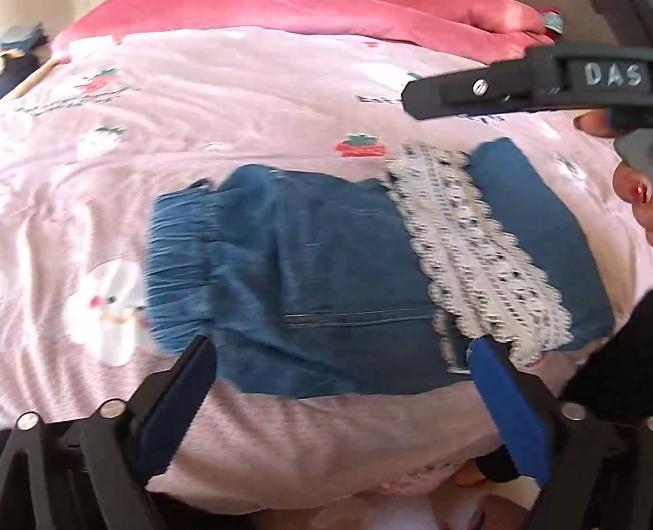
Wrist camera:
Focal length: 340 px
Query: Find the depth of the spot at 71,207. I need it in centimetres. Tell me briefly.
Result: The distance from the camera to the spot at 71,207 is 23.7 centimetres.
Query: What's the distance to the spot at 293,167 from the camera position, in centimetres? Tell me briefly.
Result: Measured from the camera, the spot at 293,167 is 30.9 centimetres away.
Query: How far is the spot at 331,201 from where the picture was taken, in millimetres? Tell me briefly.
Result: The estimated depth of the spot at 331,201 from the camera is 234 millimetres.
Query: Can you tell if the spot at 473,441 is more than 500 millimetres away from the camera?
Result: Nope
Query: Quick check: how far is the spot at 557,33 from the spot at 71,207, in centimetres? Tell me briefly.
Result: Going straight from the spot at 557,33 to the spot at 71,207 covers 196.5 centimetres.
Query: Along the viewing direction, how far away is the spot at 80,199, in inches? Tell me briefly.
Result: From the viewpoint of this photo, the spot at 80,199 is 9.6 inches away.
